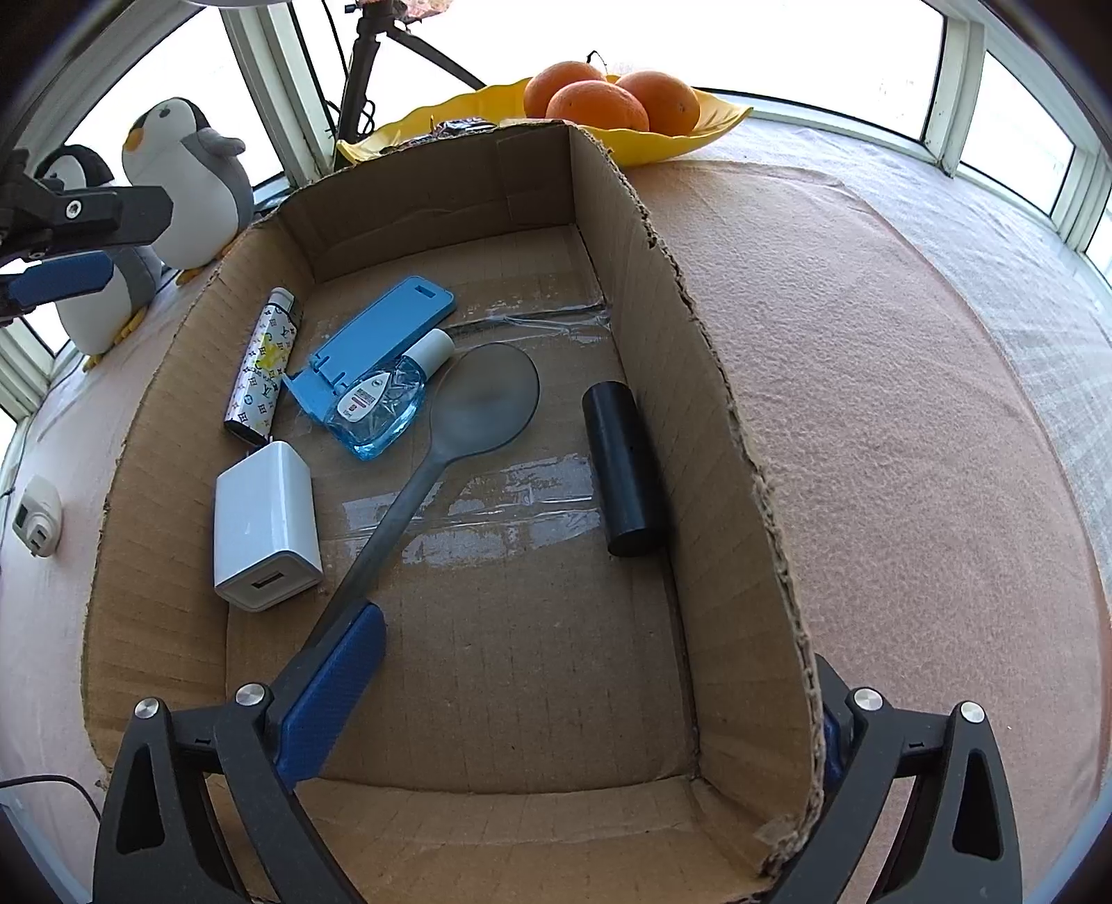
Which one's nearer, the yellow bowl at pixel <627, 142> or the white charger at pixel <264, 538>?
the white charger
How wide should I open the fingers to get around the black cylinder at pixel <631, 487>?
0.017 meters
